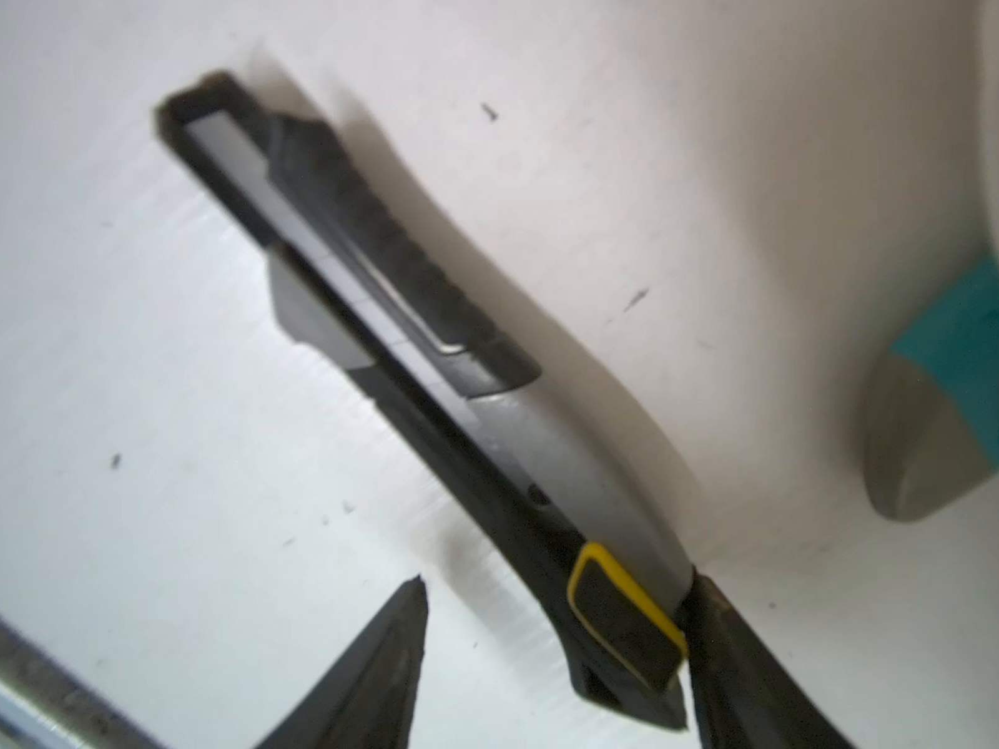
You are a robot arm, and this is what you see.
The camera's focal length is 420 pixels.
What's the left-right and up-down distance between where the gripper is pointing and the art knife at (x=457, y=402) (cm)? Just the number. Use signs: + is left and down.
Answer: (1.7, -4.8)
